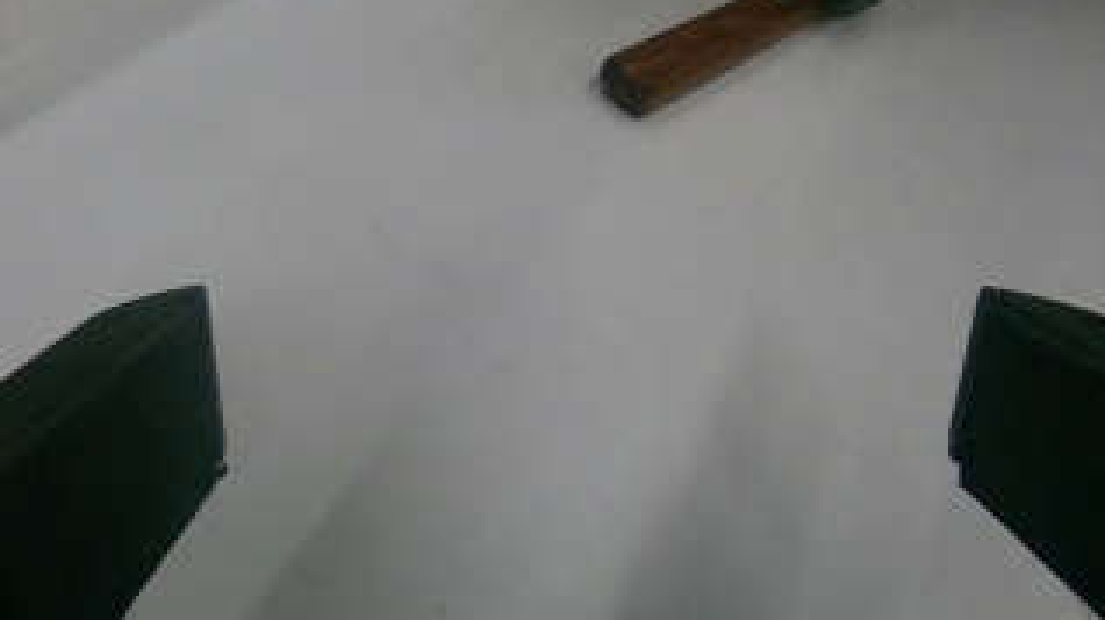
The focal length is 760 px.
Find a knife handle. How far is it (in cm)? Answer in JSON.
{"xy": [653, 74], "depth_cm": 18.5}
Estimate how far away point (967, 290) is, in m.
0.168
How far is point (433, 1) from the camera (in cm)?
20.6
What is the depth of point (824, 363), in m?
0.151
